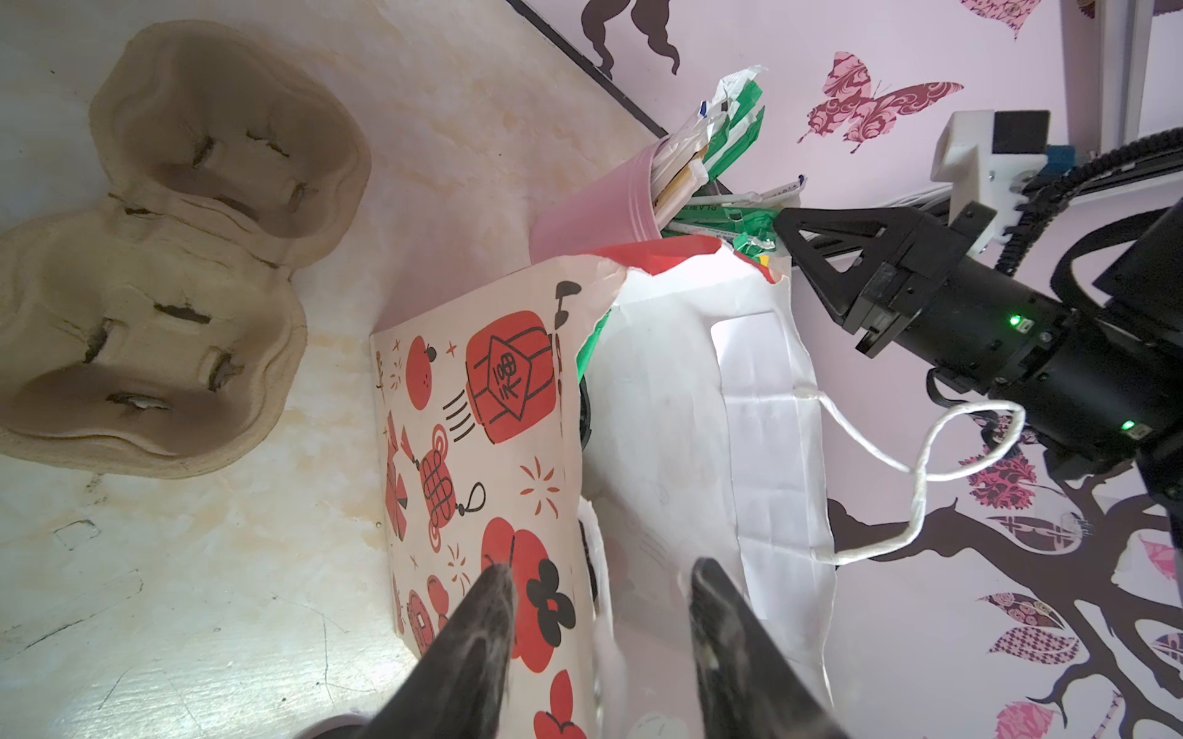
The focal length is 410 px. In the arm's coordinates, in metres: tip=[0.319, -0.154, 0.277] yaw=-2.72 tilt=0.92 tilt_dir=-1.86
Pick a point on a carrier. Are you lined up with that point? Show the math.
Carrier: at (161, 256)
Spot straight below the gripper: (346, 484)
Gap right in the picture: about -0.100 m
Gap up in the picture: about 0.112 m
Picture right, in the arm's axes = (cos(yaw), sin(yaw)) = (cos(-2.72), sin(-2.72)) = (-0.912, -0.409)
Picture up, in the arm's axes = (-sin(yaw), cos(yaw)) = (0.409, -0.912)
Move = gap right * picture right + gap up * picture up = -0.100 * (-0.912, -0.409) + 0.112 * (0.409, -0.912) = (0.137, -0.061) m
New position = tip + move = (0.319, -0.154) + (0.137, -0.061) = (0.456, -0.215) m
Length of the move = sqrt(0.137^2 + (-0.061)^2) = 0.150 m
Lined up (within 0.02 m)? 0.150 >= 0.02, so no
